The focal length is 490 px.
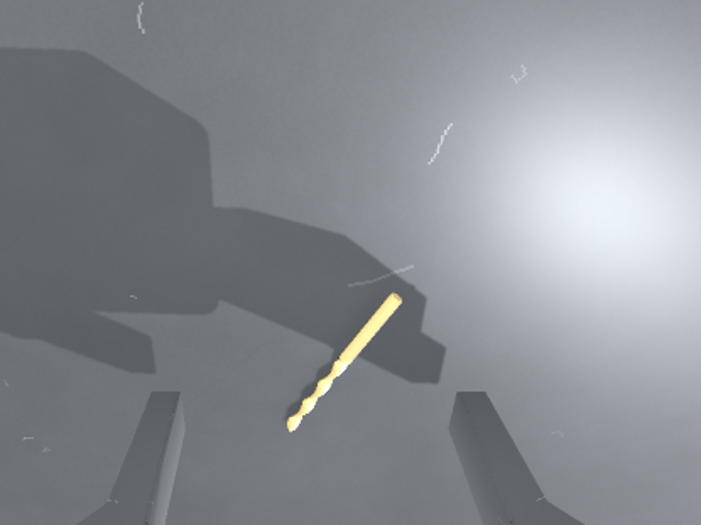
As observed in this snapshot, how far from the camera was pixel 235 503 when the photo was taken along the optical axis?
0.177 metres

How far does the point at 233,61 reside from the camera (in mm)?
101

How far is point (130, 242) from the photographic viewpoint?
120 mm

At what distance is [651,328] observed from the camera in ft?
0.486

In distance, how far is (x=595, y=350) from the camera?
151 mm

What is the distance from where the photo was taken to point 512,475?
11.7 cm

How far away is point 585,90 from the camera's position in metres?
0.112

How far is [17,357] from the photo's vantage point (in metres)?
0.136
